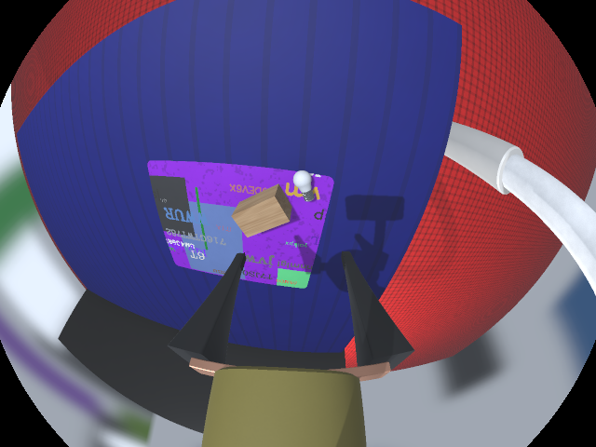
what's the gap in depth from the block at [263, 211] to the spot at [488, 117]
37.8 cm
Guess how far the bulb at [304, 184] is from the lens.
23.2 cm
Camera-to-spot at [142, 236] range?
33.0 cm
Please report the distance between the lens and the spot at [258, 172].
24.9 cm
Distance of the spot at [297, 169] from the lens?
24.5 cm
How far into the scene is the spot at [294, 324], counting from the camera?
48.1 cm
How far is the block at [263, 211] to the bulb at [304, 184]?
5.9 cm
